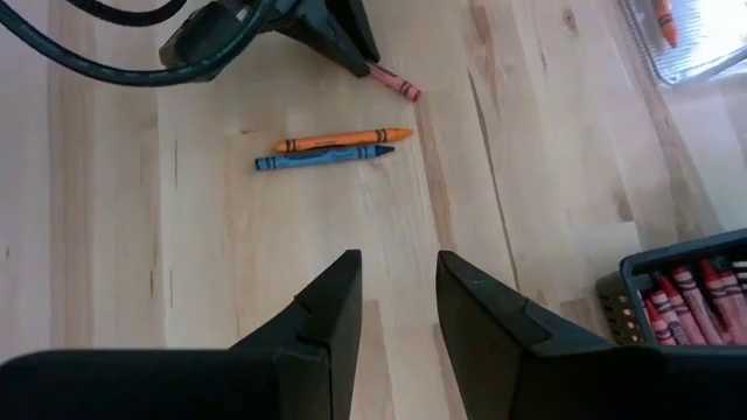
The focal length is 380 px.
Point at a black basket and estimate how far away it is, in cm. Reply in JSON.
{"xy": [621, 287], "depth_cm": 20.1}
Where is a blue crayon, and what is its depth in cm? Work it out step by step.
Position in the image: (367, 152)
Edges: (255, 165), (393, 148)
Size in pixels = √((393 − 255)² + (165 − 148)²) = 139 px
Real size ≈ 9.2 cm
Depth = focal length × real size / size in pixels = 380 × 9.2 / 139 = 25.2 cm
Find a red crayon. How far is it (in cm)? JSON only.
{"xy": [691, 327], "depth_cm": 22.3}
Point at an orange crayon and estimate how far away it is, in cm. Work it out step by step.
Position in the image: (388, 134)
Edges: (275, 147), (412, 132)
Size in pixels = √((412 − 275)² + (147 − 132)²) = 138 px
Real size ≈ 9.2 cm
Depth = focal length × real size / size in pixels = 380 × 9.2 / 138 = 25.3 cm
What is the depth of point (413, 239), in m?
0.246
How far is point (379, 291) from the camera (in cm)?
23.9
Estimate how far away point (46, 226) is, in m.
0.247
